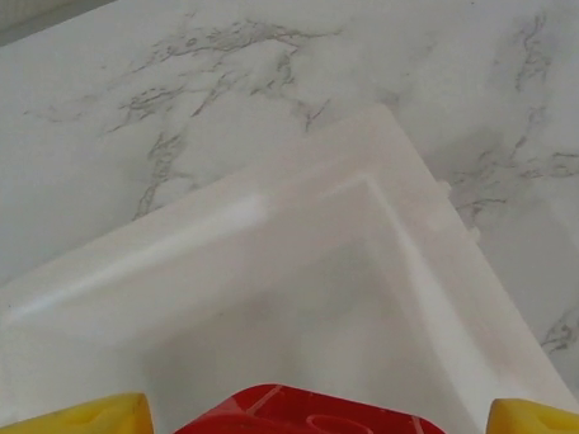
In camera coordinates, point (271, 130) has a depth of 224 mm.
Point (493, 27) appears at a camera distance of 227 mm.
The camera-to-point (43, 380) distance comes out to 126 mm.
